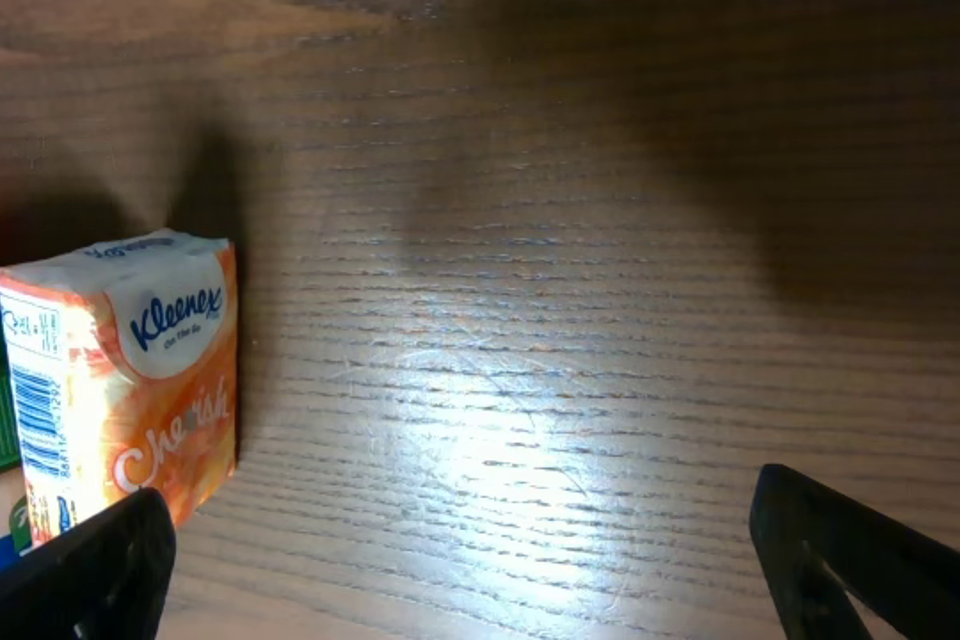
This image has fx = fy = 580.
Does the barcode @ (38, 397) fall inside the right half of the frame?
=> No
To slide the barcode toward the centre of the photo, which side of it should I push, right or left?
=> Left
